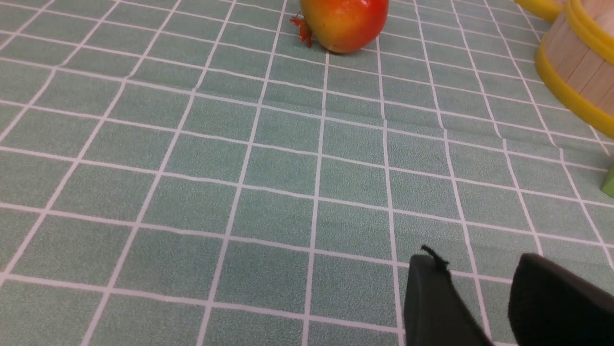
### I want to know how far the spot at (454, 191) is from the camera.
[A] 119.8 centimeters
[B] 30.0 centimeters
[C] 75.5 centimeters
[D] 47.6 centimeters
B

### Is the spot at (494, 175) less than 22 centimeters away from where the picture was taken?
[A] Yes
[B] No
B

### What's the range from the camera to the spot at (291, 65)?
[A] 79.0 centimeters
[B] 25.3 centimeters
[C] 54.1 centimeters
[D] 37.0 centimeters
D

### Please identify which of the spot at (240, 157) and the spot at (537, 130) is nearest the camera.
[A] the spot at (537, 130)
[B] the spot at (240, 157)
B

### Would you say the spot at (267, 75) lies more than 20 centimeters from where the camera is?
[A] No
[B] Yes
B

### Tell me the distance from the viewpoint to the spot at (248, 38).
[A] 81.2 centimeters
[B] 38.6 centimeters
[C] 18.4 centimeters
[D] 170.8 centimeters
B

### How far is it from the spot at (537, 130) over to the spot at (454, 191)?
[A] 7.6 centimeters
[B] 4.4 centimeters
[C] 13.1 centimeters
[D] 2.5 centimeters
C

